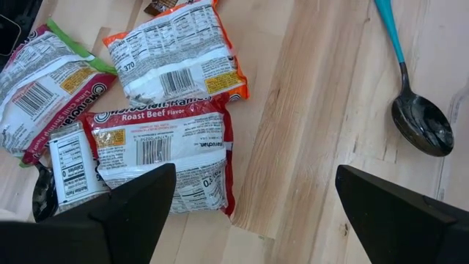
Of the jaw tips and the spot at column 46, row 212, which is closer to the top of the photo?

the jaw tips

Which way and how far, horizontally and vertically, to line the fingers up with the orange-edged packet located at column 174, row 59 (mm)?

left by 69, up by 41

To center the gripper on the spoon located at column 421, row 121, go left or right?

right

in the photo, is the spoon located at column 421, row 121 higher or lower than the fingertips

higher

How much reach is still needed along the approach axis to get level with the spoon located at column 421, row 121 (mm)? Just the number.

96

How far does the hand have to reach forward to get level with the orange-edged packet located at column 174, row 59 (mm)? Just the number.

145

